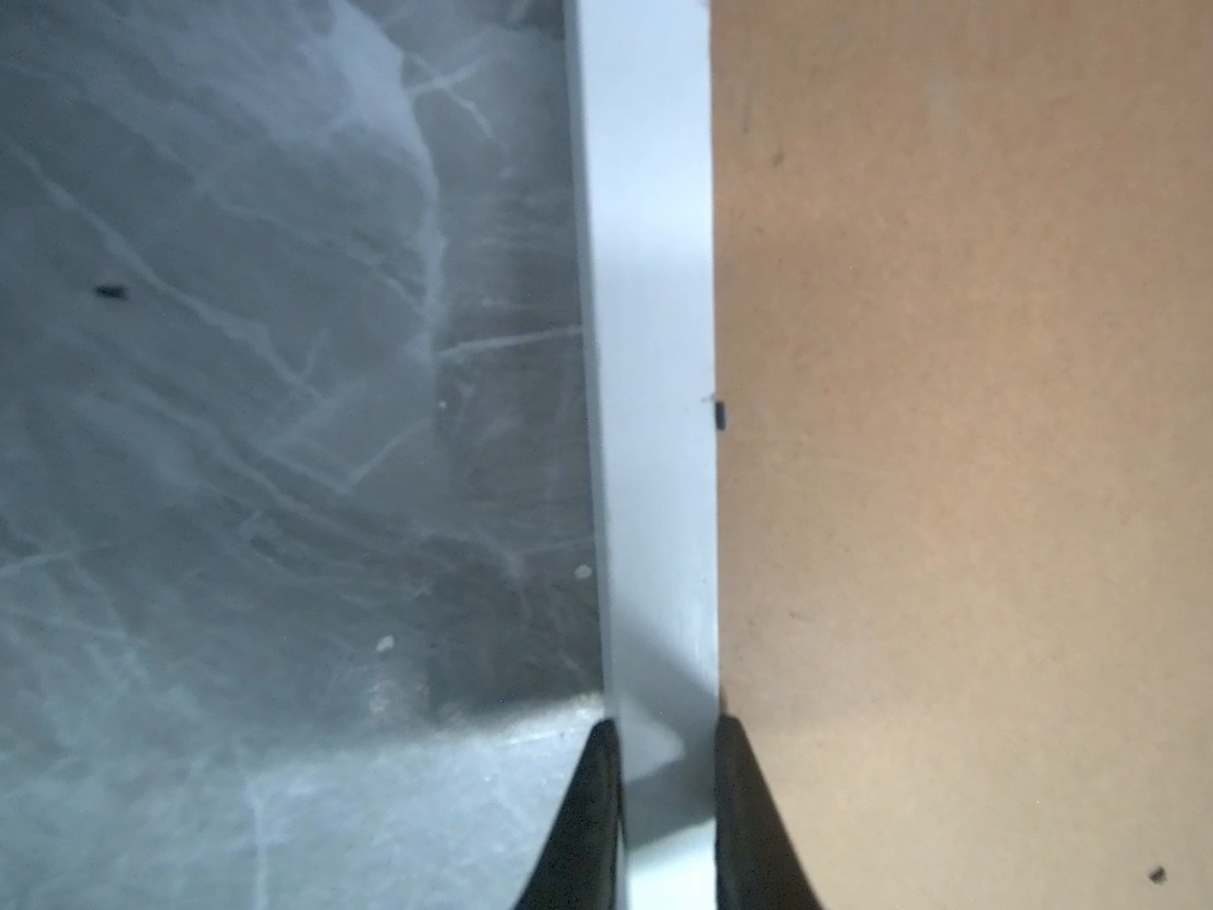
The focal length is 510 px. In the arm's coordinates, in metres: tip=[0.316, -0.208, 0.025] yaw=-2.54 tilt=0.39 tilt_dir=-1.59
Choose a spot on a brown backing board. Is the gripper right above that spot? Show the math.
Brown backing board: at (1073, 225)
Spot straight below the gripper: (650, 696)
Gap right in the image ≈ 0.071 m
Gap up in the image ≈ 0.089 m
Image right, in the arm's axes = (cos(yaw), sin(yaw)) = (cos(-2.54), sin(-2.54)) = (-0.824, -0.566)
Image up, in the arm's axes = (-sin(yaw), cos(yaw)) = (0.566, -0.824)
Move = gap right × image right + gap up × image up = 0.071 × (-0.824, -0.566) + 0.089 × (0.566, -0.824) = (-0.008, -0.114) m
Target = tip + move = (0.316, -0.208) + (-0.008, -0.114) = (0.308, -0.322) m
Length of the move = √((-0.008)² + (-0.114)²) = 0.114 m
Lined up (within 0.02 m)? 0.114 ≥ 0.02, so no
